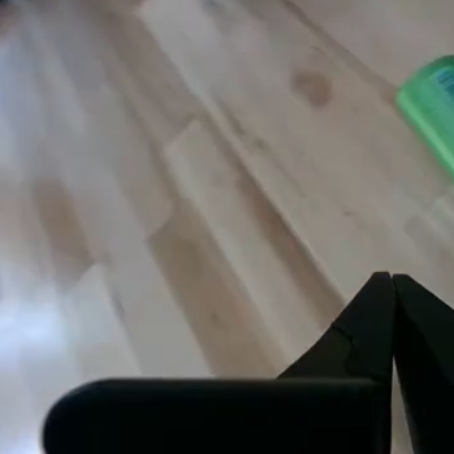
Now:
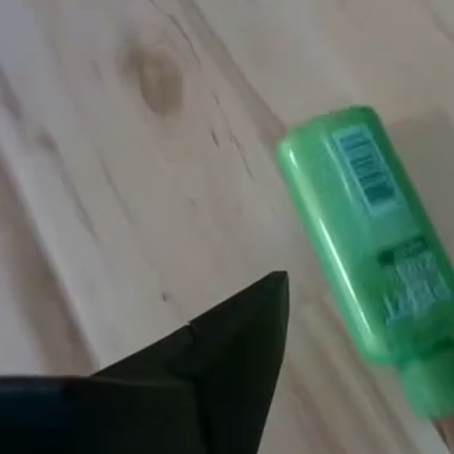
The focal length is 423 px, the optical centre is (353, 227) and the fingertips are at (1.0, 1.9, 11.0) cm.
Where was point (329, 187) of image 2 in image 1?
[432, 108]
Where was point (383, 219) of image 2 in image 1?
out of view
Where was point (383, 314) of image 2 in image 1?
out of view
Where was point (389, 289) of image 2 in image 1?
out of view
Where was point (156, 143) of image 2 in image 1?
[322, 124]
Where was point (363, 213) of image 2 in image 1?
out of view
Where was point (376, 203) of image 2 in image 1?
out of view
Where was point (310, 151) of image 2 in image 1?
[417, 91]
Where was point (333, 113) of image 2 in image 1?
[428, 65]
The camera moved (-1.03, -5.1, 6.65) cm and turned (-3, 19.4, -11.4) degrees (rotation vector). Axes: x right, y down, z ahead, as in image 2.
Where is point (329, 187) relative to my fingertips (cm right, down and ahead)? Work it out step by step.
In image 1: (432, 108)
Lens distortion: small
With the camera's turn undone = (432, 108) rotated by (3, -19.4, 11.4) degrees = (313, 89)
Shift in y = 89 - 187 = -98 px
Pixels from centre = 89 - 227 = -138 px
Depth = (focal length * move down - pixels from centre * move ahead) / shift = (423 * (-5.1) - (-138) * 6.65) / (-98) = (-2157.3 - (-917.7)) / (-98) = -1239.6 / (-98) = 12.6 cm
Right of the camera = (x - centre x) * depth / focal length = (329 - 353) * 12.6 / 423 = -0.7 cm
Down from the camera = (y - centre y) * depth / focal length = (187 - 227) * 12.6 / 423 = -1.2 cm
Offset = (right, down, depth) - fingertips = (-0.7, -1.2, 12.6) - (1.0, 1.9, 11.0) = (-1.7, -3.1, 1.6) cm
Is that point where the fingertips would close? no
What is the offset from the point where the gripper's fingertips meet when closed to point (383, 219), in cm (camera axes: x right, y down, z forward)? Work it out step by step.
In image 1: out of view, so can't triangulate
Depth by eye: about 12.5 cm
Right of the camera = (x - centre x) * depth / focal length = (383 - 353) * 12.5 / 423 = 0.9 cm
Down from the camera = (y - centre y) * depth / focal length = (219 - 227) * 12.5 / 423 = -0.2 cm
Offset = (right, down, depth) - fingertips = (0.9, -0.2, 12.5) - (1.0, 1.9, 11.0) = (-0.1, -2.1, 1.5) cm
Is that point where the fingertips would close? no
